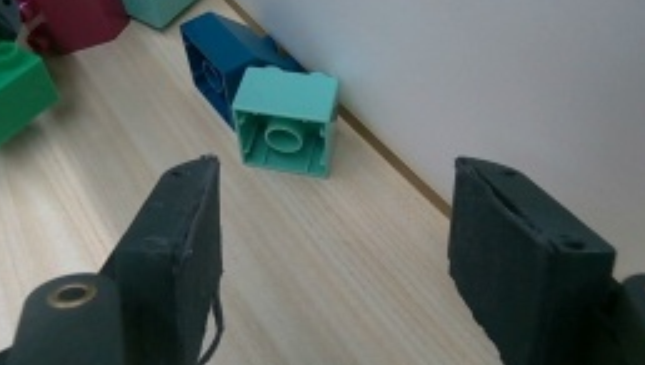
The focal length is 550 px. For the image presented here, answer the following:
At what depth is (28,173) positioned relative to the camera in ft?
0.634

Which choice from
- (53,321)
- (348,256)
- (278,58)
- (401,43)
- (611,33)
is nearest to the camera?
(53,321)

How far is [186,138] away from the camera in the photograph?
0.666ft

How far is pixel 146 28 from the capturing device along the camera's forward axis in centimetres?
23.8

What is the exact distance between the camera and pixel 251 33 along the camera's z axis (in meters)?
0.206

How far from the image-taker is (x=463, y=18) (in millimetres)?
123

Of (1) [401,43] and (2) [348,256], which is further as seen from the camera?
(2) [348,256]

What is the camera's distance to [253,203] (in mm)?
187

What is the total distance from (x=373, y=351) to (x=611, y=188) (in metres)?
0.077

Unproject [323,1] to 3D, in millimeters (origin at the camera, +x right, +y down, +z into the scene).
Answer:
(0, -56, 166)

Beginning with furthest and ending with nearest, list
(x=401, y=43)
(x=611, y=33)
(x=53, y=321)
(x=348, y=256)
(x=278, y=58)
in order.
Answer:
(x=278, y=58)
(x=348, y=256)
(x=401, y=43)
(x=611, y=33)
(x=53, y=321)

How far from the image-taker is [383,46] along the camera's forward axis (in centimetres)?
15.5

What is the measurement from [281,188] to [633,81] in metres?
0.116

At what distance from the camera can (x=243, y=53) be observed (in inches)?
7.22

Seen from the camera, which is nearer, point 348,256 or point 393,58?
point 393,58

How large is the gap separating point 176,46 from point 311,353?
14.3cm

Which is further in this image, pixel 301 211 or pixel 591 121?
pixel 301 211

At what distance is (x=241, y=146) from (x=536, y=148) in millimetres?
96

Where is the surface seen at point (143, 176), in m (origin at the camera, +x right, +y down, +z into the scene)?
(-0.065, -0.002, 0.193)

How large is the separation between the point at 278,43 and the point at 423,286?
0.107 meters

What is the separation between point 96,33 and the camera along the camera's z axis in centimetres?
22.7

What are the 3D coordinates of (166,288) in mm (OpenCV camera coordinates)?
(-20, 13, 68)

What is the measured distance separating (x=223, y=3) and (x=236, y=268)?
0.439ft
